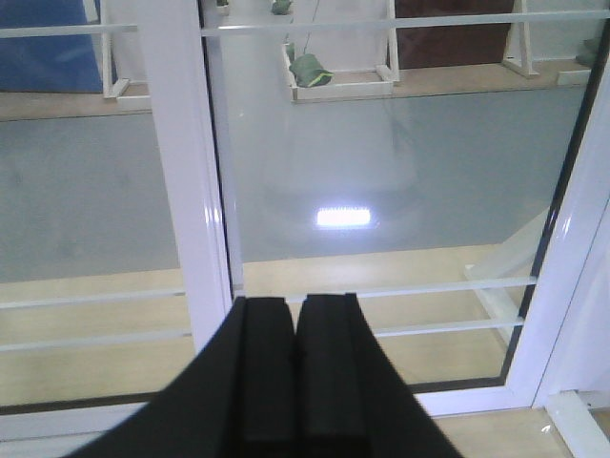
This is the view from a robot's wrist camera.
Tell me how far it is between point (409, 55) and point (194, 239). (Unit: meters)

0.404 meters

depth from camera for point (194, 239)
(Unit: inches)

28.4 inches

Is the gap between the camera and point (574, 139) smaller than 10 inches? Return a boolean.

false

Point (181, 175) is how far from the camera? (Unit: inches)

25.8 inches

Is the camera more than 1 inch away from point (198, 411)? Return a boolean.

true

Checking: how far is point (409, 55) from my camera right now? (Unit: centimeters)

60.7 centimeters

